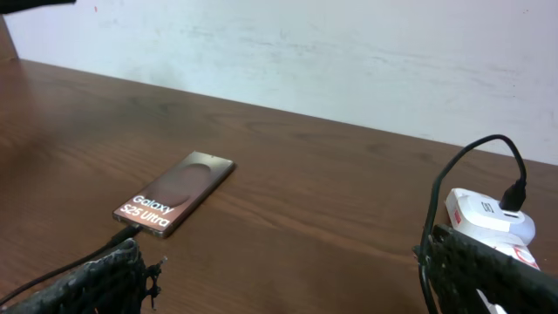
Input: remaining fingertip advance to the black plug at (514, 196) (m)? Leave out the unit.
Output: 0.176
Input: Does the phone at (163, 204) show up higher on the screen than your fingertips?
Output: yes
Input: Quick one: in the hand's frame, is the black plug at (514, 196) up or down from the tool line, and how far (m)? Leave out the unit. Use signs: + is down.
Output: 0.088
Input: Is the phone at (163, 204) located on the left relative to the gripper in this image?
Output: yes
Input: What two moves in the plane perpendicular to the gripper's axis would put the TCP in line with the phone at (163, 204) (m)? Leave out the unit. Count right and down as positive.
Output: -0.139, 0.125
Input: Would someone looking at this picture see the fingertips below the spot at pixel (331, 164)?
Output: yes
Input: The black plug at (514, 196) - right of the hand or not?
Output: yes
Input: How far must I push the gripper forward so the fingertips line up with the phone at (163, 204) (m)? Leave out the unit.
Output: 0.214
